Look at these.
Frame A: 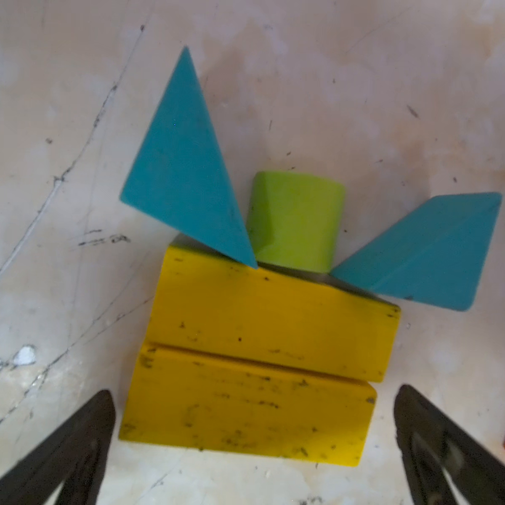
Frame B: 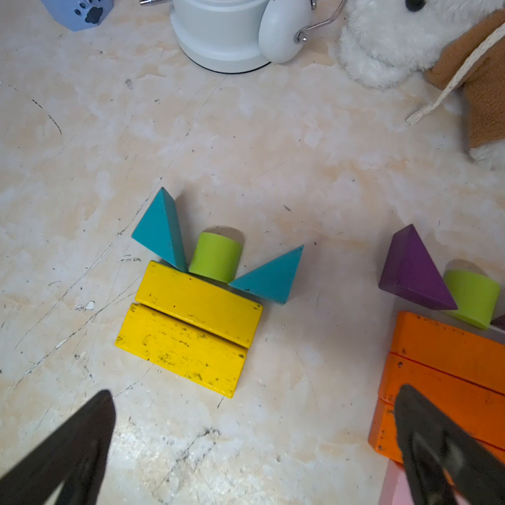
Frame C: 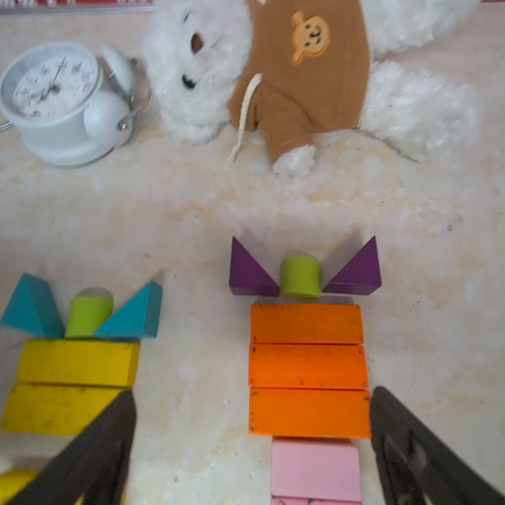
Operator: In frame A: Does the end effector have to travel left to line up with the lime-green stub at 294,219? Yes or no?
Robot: No
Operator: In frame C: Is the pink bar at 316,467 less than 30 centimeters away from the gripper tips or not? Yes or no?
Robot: Yes
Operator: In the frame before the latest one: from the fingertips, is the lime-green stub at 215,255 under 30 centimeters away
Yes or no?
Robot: Yes
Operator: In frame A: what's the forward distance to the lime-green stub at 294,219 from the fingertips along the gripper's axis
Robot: 2.7 centimeters forward.
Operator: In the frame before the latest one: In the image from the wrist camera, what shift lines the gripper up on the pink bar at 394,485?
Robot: I'd say 9.1 centimeters to the right and 11.5 centimeters down.
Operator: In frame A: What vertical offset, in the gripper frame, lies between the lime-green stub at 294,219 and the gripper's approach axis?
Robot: Should be 5.4 centimeters up.
